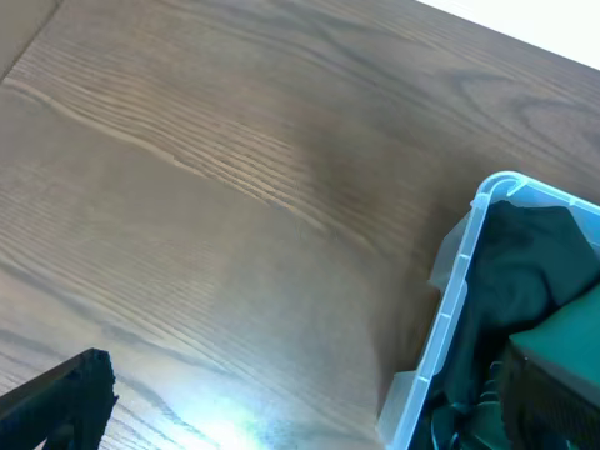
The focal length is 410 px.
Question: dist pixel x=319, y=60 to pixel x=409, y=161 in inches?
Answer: 6.9

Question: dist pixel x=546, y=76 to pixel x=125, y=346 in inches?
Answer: 23.9

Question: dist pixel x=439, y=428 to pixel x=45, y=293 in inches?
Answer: 16.5

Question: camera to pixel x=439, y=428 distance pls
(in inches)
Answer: 13.5

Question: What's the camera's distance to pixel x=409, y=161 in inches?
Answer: 19.3

